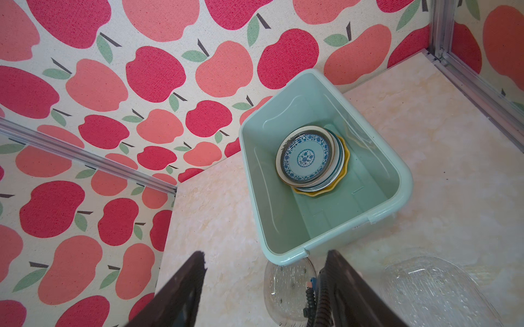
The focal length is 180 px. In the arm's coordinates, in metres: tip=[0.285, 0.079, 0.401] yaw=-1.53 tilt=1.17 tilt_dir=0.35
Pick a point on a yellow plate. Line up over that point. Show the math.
Yellow plate: pixel (312, 193)
Going straight down, the gripper lands at: (380, 281)
Error right in the picture: about -0.097 m
Error up in the picture: about 0.188 m
Picture right, in the arm's axes = (cos(yaw), sin(yaw)) = (cos(-1.53), sin(-1.53)) = (0.041, -0.999)
Picture up, in the arm's axes = (-sin(yaw), cos(yaw)) = (0.999, 0.041)
Move = error right * picture right + error up * picture up = -0.097 * (0.041, -0.999) + 0.188 * (0.999, 0.041) = (0.184, 0.105) m
Target = tip + move = (0.285, 0.079) + (0.184, 0.105) = (0.469, 0.184) m
Distance to move = sqrt(0.184^2 + 0.105^2) = 0.212 m
Already lined up (within 0.02 m)? 0.212 >= 0.02, so no
